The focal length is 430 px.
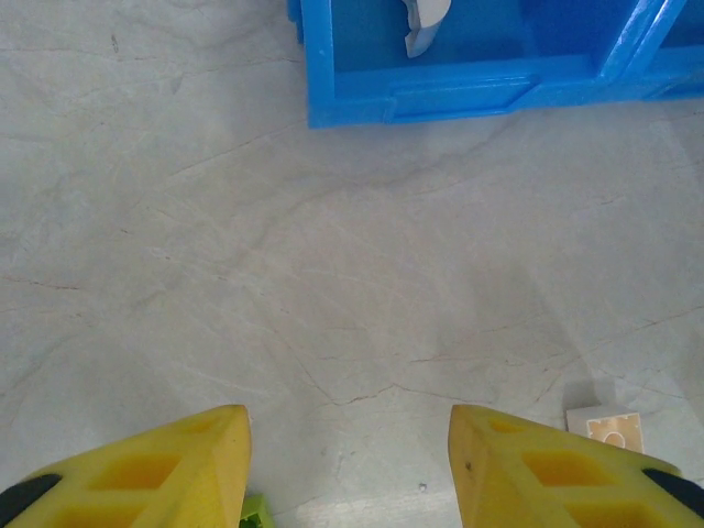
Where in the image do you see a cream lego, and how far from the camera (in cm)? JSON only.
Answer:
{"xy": [606, 424], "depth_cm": 23.9}

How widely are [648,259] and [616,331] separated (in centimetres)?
5.0

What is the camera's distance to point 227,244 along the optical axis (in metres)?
0.244

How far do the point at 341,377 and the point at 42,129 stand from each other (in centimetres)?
21.8

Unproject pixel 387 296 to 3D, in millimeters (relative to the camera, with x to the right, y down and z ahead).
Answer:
(24, 18, 251)

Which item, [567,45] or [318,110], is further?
[567,45]

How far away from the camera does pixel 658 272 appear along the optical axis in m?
0.267

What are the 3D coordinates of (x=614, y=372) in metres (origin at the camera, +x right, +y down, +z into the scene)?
(0.164, 0.065, 0.261)

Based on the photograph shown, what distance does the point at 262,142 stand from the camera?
0.817 feet

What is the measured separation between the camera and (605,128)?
0.882 ft

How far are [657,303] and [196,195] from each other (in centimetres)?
28.6

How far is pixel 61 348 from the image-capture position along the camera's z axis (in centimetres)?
23.3

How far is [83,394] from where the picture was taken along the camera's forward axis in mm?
233

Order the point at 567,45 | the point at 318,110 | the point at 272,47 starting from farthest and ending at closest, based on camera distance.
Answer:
the point at 272,47, the point at 567,45, the point at 318,110

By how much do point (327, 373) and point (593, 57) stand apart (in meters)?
0.212

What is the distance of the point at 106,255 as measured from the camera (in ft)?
0.780

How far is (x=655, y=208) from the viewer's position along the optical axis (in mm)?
269

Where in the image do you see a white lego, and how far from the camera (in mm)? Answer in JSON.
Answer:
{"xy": [424, 28], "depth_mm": 226}
